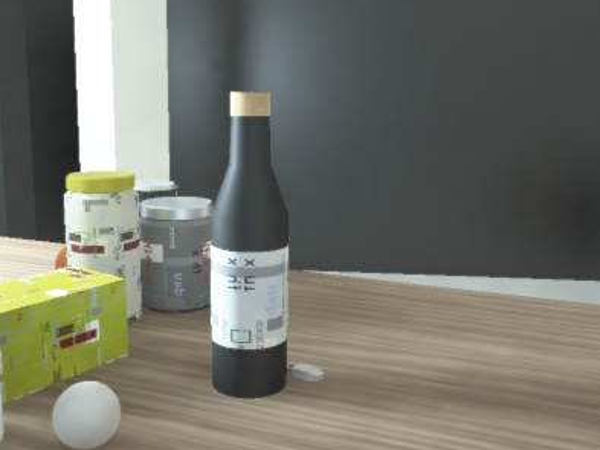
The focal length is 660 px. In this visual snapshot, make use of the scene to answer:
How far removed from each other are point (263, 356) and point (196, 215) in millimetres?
227

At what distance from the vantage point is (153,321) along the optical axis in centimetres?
67.4

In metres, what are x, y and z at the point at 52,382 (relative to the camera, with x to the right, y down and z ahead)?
(-0.196, 0.124, 0.522)

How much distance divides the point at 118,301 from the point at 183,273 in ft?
0.41

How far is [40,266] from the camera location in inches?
34.58

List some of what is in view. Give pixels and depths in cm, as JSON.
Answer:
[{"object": "jar", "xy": [106, 229], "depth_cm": 62.0}, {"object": "box", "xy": [58, 327], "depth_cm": 52.0}, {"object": "bottle", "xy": [249, 261], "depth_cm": 48.5}]

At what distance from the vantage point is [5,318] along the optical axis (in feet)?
1.57

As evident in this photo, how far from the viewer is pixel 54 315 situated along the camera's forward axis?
1.689 feet

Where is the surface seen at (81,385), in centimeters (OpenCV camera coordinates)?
(-14.1, 10.3, 42.6)

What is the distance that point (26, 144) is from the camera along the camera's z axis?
231.3 centimetres

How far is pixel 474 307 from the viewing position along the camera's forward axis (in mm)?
737

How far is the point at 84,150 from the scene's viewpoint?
81.02 inches

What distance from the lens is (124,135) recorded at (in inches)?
81.07
